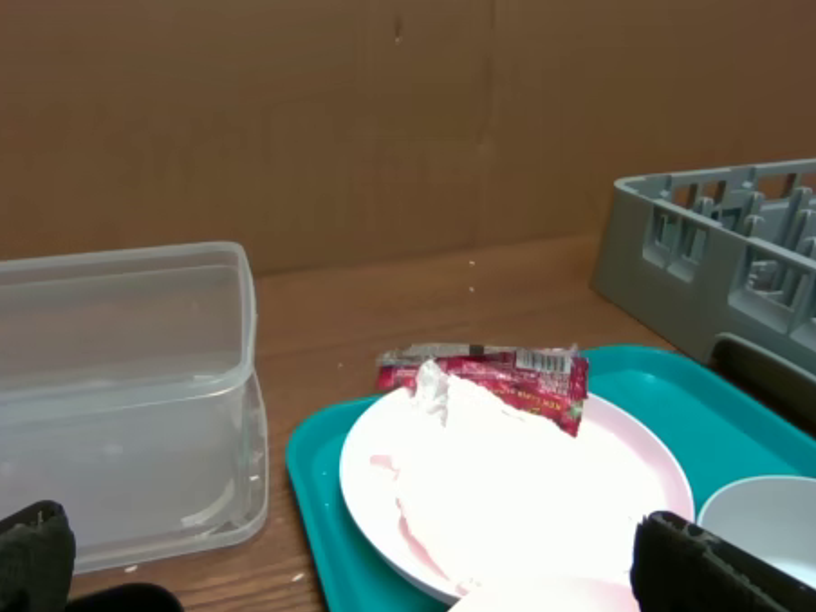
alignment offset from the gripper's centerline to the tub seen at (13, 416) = Left 14.5 centimeters / down 7.1 centimeters.
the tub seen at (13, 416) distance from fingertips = 21.0 centimeters.
